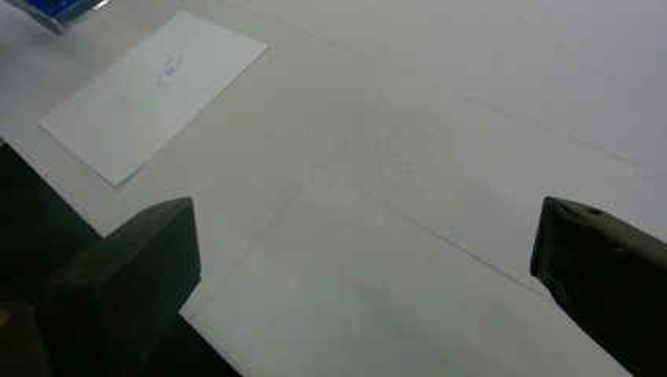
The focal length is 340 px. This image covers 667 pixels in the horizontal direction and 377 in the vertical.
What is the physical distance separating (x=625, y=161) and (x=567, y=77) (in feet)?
0.21

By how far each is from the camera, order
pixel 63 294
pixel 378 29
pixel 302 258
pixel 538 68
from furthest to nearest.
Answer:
pixel 378 29, pixel 538 68, pixel 302 258, pixel 63 294

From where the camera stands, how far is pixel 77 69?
0.919ft

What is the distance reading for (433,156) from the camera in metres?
0.20

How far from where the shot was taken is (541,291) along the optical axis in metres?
0.16

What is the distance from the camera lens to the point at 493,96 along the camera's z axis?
8.51 inches

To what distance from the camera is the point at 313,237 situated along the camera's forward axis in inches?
7.25

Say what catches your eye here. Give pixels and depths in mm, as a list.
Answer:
- sheet [153, 90]: 257 mm

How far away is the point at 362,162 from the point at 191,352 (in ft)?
0.44

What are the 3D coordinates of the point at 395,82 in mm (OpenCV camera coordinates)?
(42, -72, 231)

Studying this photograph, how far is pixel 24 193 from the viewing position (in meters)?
0.22

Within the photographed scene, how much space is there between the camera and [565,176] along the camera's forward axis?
18.5cm

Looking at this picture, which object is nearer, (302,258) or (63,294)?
(63,294)

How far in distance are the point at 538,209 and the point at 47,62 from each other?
388 millimetres

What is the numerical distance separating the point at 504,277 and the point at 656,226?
0.263 feet

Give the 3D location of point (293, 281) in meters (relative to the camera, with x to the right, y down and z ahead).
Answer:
(-0.020, 0.048, 0.174)

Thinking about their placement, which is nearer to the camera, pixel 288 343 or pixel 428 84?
pixel 288 343

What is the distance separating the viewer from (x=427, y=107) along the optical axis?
0.715 feet
